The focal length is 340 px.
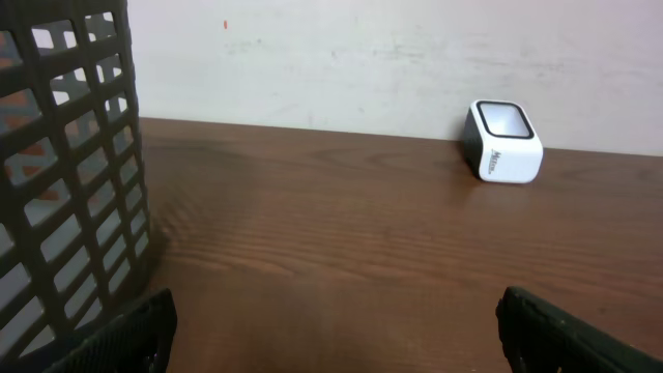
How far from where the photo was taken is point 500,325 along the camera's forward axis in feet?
0.309

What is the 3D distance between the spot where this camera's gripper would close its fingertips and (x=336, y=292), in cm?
21.5

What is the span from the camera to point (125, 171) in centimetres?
26.2

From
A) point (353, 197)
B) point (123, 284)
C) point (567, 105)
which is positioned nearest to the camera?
point (123, 284)

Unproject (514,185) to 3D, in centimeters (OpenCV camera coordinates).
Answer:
(26.7, -0.2, 49.6)

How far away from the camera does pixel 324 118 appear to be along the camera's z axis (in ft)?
1.974

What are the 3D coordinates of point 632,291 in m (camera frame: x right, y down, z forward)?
(0.299, 0.104, 0.333)

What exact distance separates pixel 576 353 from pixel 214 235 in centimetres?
33.4

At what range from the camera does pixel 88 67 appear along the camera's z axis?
0.627 ft

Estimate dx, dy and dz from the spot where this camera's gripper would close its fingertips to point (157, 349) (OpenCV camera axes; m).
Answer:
(-0.045, 0.008, -0.009)

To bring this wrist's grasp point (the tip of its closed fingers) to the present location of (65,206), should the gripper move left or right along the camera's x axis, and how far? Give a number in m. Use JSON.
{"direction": "left", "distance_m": 0.147}

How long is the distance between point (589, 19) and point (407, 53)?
288 mm

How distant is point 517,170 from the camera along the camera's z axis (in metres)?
0.472

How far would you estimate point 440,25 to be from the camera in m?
0.526

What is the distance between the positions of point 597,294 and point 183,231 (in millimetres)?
420

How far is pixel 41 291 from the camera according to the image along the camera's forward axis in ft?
0.558

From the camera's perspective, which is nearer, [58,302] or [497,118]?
[58,302]

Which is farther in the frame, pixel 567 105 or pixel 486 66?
pixel 567 105

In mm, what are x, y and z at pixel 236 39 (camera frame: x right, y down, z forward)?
(-155, -234, 532)

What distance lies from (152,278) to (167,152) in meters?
0.251

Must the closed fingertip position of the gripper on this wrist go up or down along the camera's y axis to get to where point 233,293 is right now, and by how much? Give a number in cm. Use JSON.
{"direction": "down", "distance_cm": 5.9}

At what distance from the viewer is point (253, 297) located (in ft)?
0.946

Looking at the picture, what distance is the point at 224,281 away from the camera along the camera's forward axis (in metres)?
0.301

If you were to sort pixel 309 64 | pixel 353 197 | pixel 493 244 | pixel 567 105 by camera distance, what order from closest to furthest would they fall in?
pixel 493 244 < pixel 353 197 < pixel 309 64 < pixel 567 105

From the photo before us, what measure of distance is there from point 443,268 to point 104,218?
29.4 centimetres

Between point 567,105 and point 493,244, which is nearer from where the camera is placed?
point 493,244

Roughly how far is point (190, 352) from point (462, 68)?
551 millimetres
